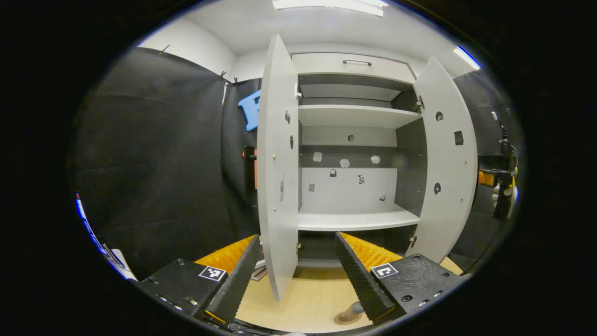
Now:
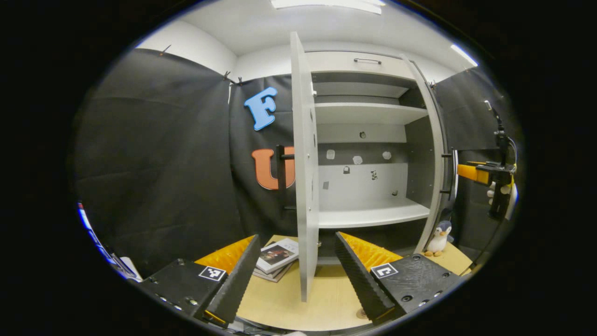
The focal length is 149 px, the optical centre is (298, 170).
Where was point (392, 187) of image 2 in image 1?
[380, 192]
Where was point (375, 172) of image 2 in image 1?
[363, 176]
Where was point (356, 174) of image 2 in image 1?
[342, 177]
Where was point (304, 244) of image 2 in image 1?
[267, 243]
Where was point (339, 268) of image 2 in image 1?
[322, 271]
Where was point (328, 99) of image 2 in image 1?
[318, 101]
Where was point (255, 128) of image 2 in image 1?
[247, 128]
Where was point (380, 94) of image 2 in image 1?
[372, 97]
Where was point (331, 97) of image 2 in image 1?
[321, 99]
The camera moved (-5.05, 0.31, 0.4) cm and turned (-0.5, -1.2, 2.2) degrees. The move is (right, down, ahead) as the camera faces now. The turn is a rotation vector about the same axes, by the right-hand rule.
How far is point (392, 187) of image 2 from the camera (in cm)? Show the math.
Same point in image 1: (380, 192)
Lens distortion: too large to triangulate
Estimated depth ≈ 64.0 cm
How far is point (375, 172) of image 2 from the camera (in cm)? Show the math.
Same point in image 1: (363, 176)
Lens distortion: too large to triangulate
Estimated depth ≈ 65.0 cm
